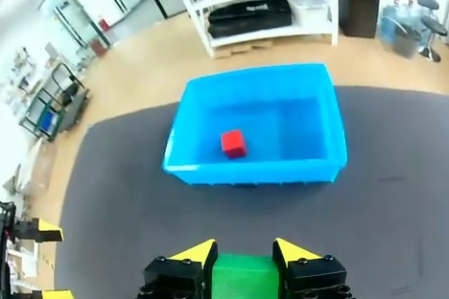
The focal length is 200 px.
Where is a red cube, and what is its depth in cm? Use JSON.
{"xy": [233, 143], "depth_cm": 28.6}
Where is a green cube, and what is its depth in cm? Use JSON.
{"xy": [244, 288], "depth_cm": 8.7}
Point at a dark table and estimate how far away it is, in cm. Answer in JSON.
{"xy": [416, 234], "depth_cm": 20.3}
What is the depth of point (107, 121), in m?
0.449
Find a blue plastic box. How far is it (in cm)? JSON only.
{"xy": [253, 172], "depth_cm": 23.9}
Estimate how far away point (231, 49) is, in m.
1.541
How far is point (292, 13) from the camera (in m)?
1.307
